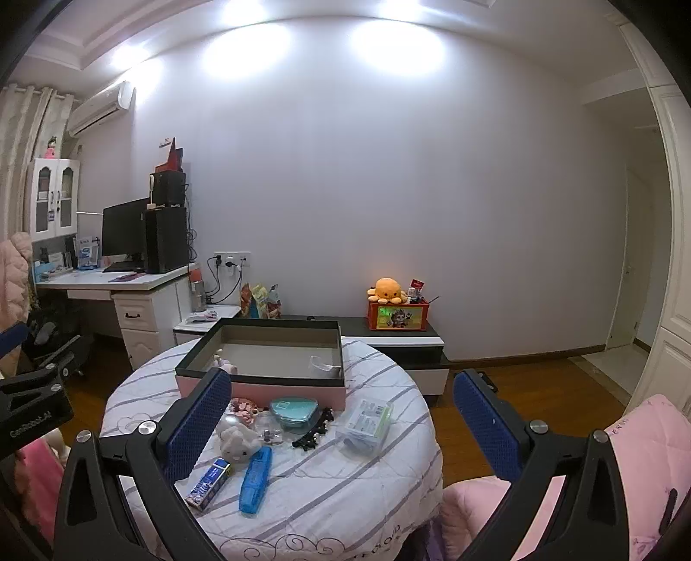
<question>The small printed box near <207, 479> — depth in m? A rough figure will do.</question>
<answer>0.2 m</answer>
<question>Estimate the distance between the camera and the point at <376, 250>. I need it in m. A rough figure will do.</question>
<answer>1.5 m</answer>
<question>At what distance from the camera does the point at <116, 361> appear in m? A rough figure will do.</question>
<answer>1.5 m</answer>
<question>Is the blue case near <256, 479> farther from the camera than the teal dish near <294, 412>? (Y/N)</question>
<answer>N</answer>
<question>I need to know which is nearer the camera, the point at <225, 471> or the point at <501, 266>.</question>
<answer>the point at <225, 471></answer>
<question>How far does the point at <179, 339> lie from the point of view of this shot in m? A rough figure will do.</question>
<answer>1.3 m</answer>
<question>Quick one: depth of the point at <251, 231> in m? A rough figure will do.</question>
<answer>1.5 m</answer>
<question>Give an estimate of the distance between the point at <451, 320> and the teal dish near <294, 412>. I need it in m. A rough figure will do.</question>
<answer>1.6 m</answer>
